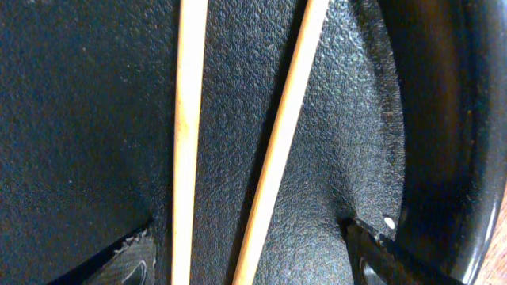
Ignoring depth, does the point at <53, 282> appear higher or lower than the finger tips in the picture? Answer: lower
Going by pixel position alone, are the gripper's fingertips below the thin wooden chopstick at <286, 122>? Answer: yes
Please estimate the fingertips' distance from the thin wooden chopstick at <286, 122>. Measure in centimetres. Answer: 4.5 centimetres
